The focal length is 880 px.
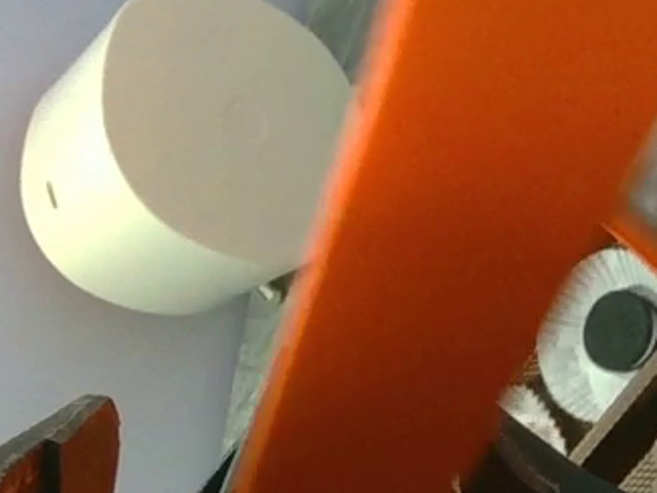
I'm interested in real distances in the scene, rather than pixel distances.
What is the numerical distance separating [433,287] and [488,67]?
0.02m

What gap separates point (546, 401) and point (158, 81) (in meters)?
0.35

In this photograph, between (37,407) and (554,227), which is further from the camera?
(37,407)

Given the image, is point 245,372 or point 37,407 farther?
point 245,372

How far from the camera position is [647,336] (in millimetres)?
471

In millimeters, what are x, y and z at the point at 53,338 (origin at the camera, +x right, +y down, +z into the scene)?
(-253, 85, 800)

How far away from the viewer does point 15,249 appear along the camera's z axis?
31.00 inches

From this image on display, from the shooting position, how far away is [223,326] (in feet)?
2.94

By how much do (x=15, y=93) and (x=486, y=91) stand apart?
0.79 metres

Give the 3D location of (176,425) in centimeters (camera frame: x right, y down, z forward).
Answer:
(-15.1, 17.8, 86.1)

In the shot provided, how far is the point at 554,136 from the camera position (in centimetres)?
8.1

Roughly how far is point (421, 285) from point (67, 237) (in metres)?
0.63

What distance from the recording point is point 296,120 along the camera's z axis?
2.327 ft

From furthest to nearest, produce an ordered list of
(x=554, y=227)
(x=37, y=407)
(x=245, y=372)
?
(x=245, y=372)
(x=37, y=407)
(x=554, y=227)

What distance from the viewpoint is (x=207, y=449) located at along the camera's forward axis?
87.7 cm

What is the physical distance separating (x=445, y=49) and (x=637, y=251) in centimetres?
39.2

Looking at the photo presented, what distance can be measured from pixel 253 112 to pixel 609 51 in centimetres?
61.8

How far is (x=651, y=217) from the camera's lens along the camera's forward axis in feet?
1.66

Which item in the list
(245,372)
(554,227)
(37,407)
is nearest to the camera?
(554,227)

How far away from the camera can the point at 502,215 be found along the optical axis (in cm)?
8.5

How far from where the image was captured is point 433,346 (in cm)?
9.2

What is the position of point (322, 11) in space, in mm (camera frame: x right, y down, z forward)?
(-7, -237, 908)
